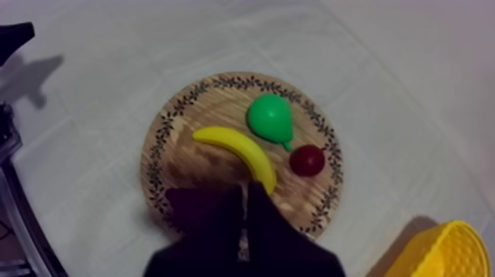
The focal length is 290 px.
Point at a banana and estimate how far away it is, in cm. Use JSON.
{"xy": [222, 137], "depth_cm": 40.4}
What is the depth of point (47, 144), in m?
0.374
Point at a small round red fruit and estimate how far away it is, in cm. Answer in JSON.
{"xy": [306, 160], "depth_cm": 40.0}
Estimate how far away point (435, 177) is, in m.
0.478
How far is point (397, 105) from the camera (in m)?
0.512
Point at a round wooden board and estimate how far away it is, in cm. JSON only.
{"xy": [183, 163], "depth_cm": 40.9}
